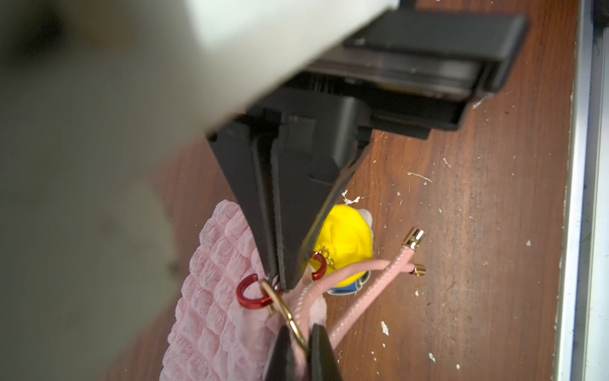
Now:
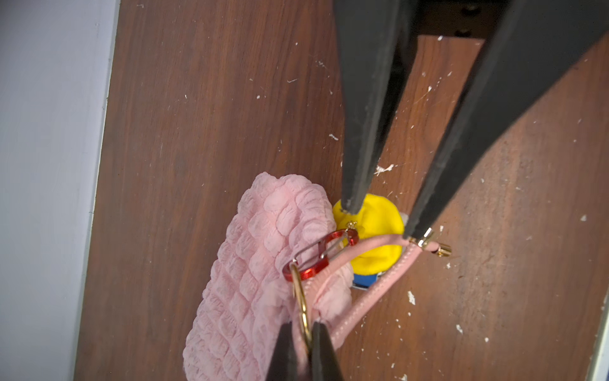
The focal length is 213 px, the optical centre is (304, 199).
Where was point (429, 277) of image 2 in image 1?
[400, 306]
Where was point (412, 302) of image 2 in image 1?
[386, 332]
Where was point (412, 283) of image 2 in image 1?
[384, 312]
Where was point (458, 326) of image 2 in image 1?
[430, 354]
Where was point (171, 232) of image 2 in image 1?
[140, 271]
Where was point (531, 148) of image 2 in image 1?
[478, 180]
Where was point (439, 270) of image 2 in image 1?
[409, 298]
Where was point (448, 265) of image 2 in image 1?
[416, 293]
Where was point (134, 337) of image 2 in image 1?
out of view
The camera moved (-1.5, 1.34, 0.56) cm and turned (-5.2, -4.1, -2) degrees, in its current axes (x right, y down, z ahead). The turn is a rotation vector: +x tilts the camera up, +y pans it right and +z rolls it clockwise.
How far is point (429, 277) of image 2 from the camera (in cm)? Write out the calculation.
Match in image 1: (400, 306)
Lens distortion: small, but non-square pixels can throw off triangulation
Estimated depth ~ 21.4 cm
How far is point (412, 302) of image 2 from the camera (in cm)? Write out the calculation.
Match in image 1: (386, 332)
Lens distortion: small, but non-square pixels can throw off triangulation
Estimated depth ~ 21.9 cm
